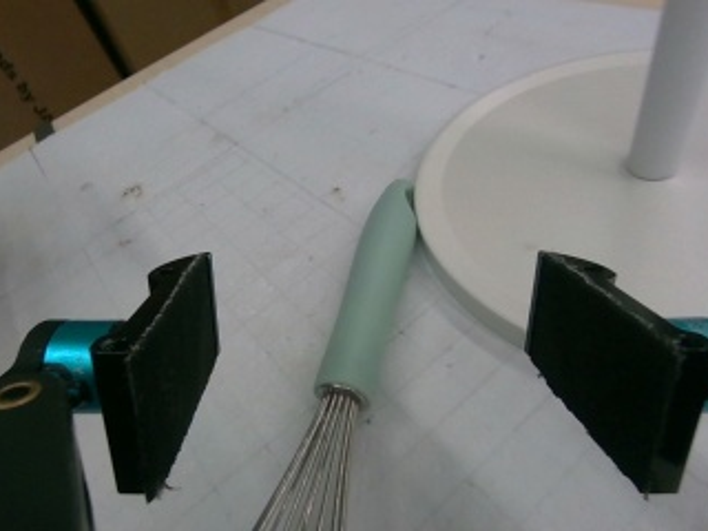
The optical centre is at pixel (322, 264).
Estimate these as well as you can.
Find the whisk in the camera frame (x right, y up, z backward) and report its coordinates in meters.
[0.000, -0.067, -0.165]
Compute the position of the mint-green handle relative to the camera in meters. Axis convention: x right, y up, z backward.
[0.010, -0.035, -0.167]
